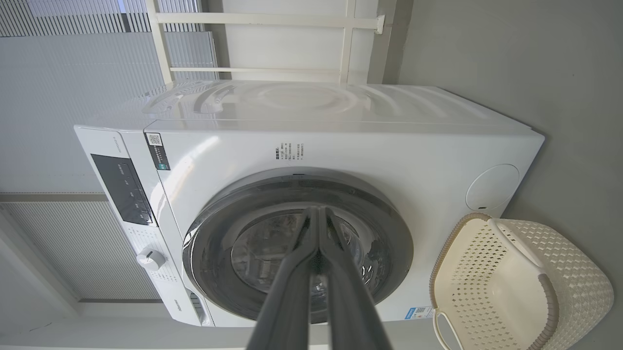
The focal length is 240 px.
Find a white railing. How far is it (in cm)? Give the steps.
Location: (347, 22)
Edge pixels: (154, 42), (351, 42)
Apparent span = 351 - 154 = 197 px
True span ≈ 82.8 cm
Distance = focal length × true span / apparent span = 240 × 82.8 / 197 = 100.9 cm
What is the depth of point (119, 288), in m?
1.717
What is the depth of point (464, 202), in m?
0.468
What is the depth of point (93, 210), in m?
1.372
